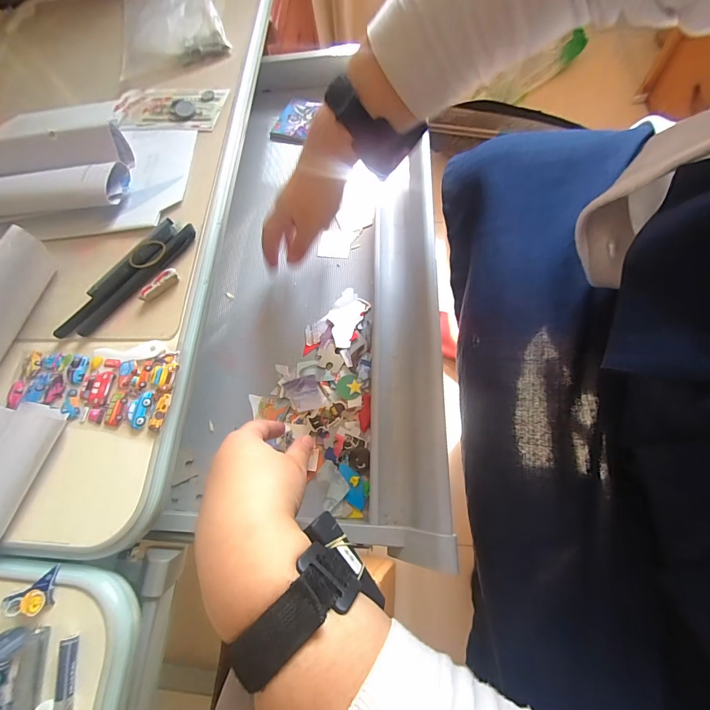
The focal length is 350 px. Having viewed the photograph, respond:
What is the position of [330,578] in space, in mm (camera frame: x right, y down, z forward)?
(-13, 116, 181)

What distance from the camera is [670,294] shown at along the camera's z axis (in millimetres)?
169

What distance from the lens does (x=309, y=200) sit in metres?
0.330

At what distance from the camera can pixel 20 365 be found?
310 millimetres

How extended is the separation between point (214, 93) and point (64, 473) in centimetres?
43.4

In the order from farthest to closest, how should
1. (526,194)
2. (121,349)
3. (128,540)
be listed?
(526,194) > (121,349) > (128,540)

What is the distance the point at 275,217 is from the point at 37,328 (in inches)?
9.63

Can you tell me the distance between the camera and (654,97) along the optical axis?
1062 mm

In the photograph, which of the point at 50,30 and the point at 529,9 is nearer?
the point at 529,9

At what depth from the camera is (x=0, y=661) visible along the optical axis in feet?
0.738

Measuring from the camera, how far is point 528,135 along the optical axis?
394 millimetres

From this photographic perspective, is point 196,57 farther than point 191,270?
Yes

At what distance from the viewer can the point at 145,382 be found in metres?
0.287

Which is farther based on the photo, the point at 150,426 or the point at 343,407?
the point at 343,407

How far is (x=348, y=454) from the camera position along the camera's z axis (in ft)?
1.218

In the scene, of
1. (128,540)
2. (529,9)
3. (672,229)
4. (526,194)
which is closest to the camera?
(672,229)

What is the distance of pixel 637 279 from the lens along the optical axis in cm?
18.2

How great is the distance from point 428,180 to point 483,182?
0.214ft

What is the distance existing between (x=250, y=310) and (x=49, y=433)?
9.46 inches

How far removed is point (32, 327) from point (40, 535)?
0.608 feet

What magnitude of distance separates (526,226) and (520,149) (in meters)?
0.100

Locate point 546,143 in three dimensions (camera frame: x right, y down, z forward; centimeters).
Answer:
(20.8, -22.9, 37.8)

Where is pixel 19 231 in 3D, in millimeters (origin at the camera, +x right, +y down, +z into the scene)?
(-280, -104, 291)
